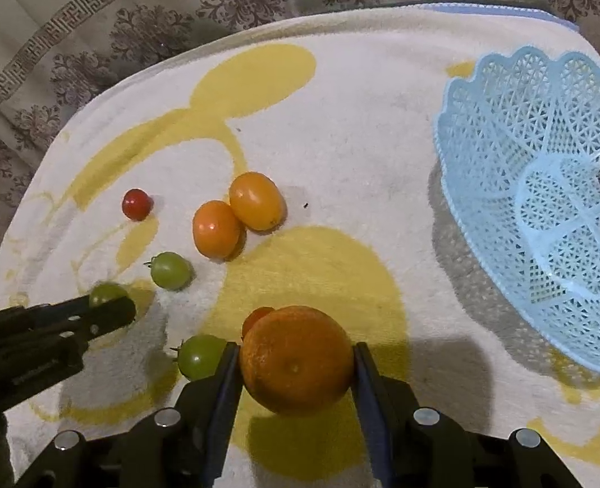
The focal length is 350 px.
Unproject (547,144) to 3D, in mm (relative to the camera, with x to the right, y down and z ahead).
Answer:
(173, -73, 190)

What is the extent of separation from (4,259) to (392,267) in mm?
527

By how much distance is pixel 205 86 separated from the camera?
36.5 centimetres

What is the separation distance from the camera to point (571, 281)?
15.2cm

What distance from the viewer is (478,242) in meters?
0.135

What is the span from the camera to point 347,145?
0.831 feet

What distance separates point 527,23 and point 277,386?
407mm

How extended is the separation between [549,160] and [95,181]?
1.447 feet

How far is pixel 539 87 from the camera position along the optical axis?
0.180m

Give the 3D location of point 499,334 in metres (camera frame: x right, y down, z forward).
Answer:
(0.107, 0.047, 0.157)

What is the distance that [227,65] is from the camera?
0.376 meters

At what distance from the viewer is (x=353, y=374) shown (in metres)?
0.111

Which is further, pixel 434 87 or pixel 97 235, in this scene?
pixel 97 235

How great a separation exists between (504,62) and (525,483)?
0.230m

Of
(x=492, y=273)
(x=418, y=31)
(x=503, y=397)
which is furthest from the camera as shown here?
(x=418, y=31)

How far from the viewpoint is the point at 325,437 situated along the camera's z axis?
168 millimetres

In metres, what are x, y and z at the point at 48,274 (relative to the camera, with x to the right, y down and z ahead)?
(-0.286, 0.030, 0.317)

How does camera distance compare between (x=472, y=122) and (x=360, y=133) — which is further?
(x=360, y=133)

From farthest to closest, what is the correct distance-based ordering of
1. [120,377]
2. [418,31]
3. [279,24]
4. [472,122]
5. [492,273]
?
1. [279,24]
2. [418,31]
3. [120,377]
4. [472,122]
5. [492,273]

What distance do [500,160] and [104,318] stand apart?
0.260 metres

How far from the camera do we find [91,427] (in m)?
0.217

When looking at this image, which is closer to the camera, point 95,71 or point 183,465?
point 183,465

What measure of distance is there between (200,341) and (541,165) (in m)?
0.248
